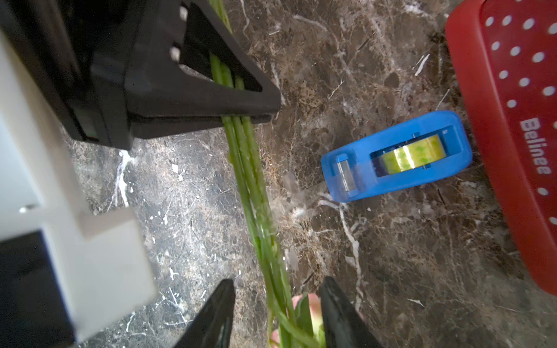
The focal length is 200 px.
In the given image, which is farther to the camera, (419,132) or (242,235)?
(242,235)

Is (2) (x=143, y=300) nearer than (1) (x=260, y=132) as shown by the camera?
Yes

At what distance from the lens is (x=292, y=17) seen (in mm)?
231

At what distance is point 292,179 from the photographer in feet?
0.74

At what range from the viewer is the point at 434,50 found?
22.1 cm

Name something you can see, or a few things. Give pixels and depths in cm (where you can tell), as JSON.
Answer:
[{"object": "blue tape dispenser", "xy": [395, 157], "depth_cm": 17.1}, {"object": "thin green stems", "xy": [248, 182]}]

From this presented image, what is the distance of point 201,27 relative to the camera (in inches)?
4.13

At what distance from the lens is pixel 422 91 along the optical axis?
0.22 meters

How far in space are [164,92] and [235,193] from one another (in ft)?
0.52

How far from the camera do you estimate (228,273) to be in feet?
0.74

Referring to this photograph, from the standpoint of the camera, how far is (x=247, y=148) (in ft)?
0.37

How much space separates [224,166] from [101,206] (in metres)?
0.15

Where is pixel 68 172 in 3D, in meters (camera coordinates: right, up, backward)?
(-0.063, 0.001, -0.059)

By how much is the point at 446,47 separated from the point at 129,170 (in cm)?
38.0

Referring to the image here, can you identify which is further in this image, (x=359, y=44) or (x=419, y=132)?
(x=359, y=44)

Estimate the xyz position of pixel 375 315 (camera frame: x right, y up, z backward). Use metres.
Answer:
(0.104, -0.141, -0.217)

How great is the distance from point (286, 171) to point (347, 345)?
0.17m

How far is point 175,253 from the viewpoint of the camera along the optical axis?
0.23 metres
